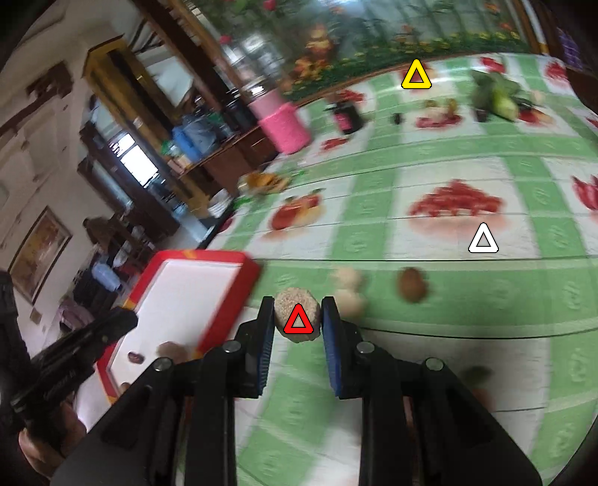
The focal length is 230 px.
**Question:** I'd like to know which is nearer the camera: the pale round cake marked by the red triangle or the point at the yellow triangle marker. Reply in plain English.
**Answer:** In the comparison between the pale round cake marked by the red triangle and the point at the yellow triangle marker, the closer to the camera is the pale round cake marked by the red triangle.

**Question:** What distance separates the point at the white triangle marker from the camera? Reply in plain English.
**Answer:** The point at the white triangle marker appears at a camera distance of 5.4 inches.

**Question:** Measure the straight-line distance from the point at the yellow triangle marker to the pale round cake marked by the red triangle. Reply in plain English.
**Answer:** Straight-line distance, the point at the yellow triangle marker to the pale round cake marked by the red triangle: 21.2 inches.

